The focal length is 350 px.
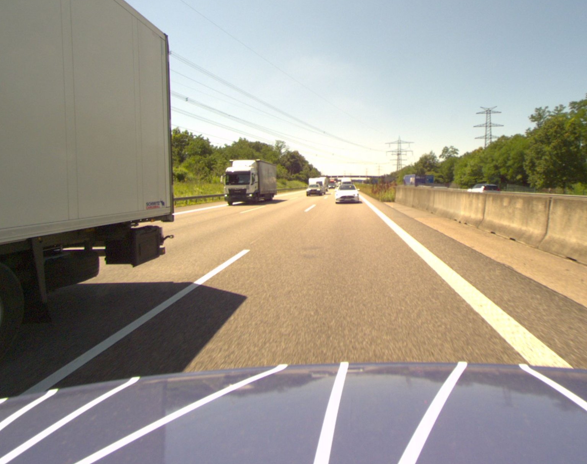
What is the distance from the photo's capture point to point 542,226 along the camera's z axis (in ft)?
23.3

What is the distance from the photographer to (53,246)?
3.84m

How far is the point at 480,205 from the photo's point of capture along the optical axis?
1067cm

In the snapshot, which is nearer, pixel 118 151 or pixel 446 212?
pixel 118 151

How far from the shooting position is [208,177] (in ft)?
182

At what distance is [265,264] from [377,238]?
3889 mm

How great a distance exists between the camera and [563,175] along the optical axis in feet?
159

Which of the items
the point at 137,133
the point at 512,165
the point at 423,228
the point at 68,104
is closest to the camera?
the point at 68,104

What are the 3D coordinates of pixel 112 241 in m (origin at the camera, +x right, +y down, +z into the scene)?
(-2.64, 0.10, 5.75)

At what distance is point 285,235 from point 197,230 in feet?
13.4

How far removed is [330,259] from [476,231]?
230 inches

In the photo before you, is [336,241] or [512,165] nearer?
[336,241]

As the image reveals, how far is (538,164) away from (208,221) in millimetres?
59011

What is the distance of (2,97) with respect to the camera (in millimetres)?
3269

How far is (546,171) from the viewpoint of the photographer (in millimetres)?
50034

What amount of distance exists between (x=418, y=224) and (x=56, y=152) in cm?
1138

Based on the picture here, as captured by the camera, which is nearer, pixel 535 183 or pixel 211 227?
pixel 211 227

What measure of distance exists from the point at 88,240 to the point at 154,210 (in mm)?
1421

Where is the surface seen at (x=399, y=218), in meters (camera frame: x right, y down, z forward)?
(4.72, -0.57, 14.96)

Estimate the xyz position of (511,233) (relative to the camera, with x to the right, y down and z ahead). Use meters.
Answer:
(5.67, 0.08, 8.38)

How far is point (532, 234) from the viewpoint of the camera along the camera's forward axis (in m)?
7.59

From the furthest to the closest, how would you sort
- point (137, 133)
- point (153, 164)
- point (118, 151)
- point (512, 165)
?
point (512, 165) → point (153, 164) → point (137, 133) → point (118, 151)

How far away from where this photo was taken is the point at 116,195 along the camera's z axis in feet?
15.6
